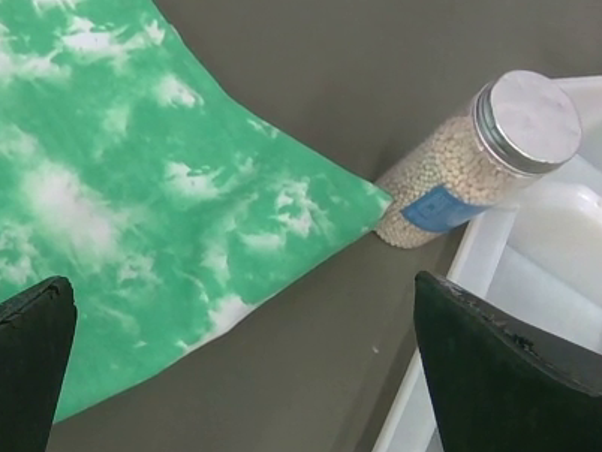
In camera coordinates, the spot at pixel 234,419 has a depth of 360 mm.
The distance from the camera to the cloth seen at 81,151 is 349 mm.
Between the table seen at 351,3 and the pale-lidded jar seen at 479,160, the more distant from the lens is the table.
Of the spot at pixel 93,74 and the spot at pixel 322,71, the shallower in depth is the spot at pixel 93,74.
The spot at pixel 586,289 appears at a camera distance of 474 mm.
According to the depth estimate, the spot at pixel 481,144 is 319 mm from the camera.
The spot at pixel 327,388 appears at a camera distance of 387 mm.
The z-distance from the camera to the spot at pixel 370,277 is 424 mm.
